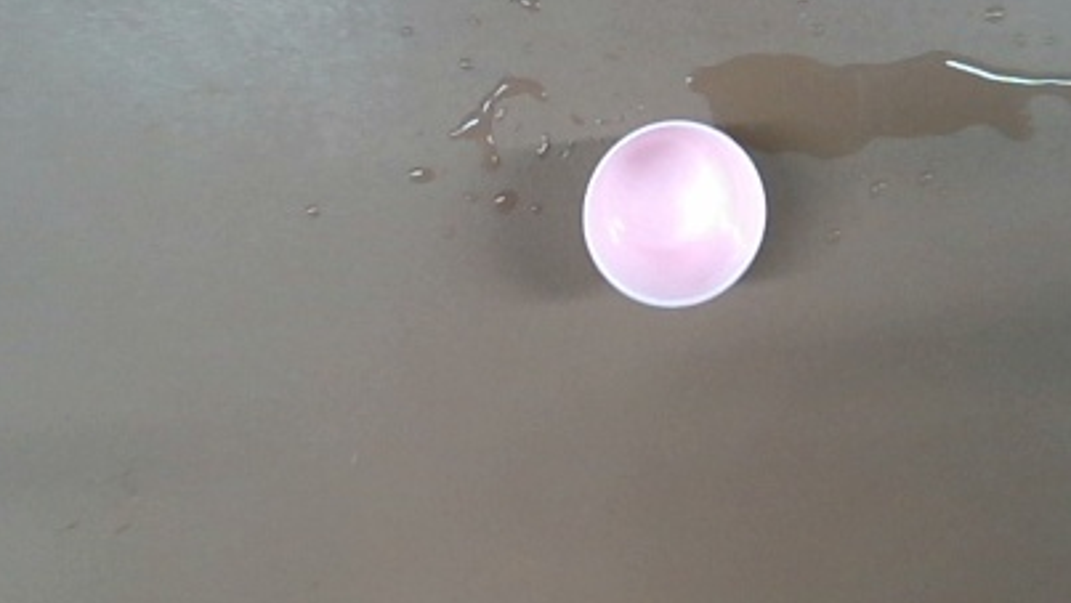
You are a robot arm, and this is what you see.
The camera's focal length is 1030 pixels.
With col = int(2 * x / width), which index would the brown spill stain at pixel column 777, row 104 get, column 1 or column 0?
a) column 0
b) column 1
b
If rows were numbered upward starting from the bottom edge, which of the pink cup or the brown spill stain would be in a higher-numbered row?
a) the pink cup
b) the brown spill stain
b
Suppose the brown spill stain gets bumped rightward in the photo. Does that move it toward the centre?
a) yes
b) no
b
